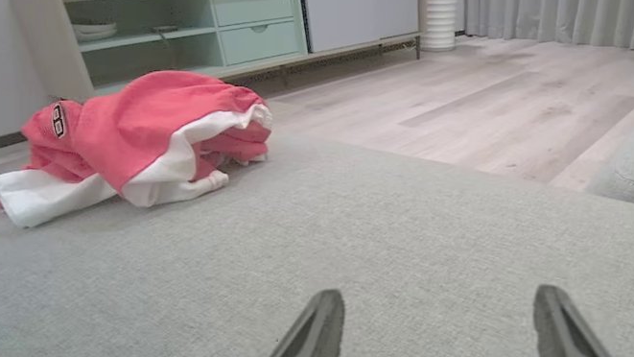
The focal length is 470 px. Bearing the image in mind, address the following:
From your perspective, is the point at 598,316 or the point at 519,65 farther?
the point at 519,65

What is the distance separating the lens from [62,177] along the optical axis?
0.467 metres

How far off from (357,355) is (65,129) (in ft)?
1.068

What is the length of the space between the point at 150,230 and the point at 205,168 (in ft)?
0.291

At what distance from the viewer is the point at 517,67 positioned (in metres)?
2.755

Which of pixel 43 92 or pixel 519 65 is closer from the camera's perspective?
pixel 43 92

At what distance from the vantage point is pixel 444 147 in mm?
1630

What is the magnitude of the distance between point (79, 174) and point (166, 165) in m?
0.084

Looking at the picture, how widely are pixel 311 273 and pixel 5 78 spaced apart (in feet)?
7.095

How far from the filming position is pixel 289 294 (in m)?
0.279

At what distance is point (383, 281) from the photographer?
0.272 m

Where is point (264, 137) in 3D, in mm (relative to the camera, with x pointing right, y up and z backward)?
(-50, 39, -515)

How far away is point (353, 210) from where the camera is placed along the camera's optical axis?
1.218 ft

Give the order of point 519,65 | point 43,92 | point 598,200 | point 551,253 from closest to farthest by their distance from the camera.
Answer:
point 551,253 → point 598,200 → point 43,92 → point 519,65

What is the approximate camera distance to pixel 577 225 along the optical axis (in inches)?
12.01

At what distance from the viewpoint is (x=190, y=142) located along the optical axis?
17.15 inches

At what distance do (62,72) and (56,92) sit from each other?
15.8cm

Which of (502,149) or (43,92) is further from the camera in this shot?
(43,92)

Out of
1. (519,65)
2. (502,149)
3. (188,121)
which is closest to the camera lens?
(188,121)

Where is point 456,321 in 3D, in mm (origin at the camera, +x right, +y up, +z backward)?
(69, -72, -227)

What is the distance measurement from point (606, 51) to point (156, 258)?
359.9 centimetres

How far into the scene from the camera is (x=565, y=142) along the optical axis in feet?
5.098

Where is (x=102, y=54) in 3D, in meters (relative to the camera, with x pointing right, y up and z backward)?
(-0.777, 0.445, -2.084)
